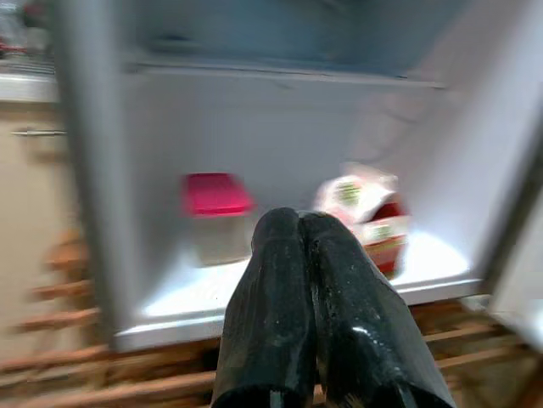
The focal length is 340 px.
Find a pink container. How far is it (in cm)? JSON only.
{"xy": [219, 206], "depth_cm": 32.3}
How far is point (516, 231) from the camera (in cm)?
32.8
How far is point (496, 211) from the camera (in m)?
0.346
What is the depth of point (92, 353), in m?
0.283
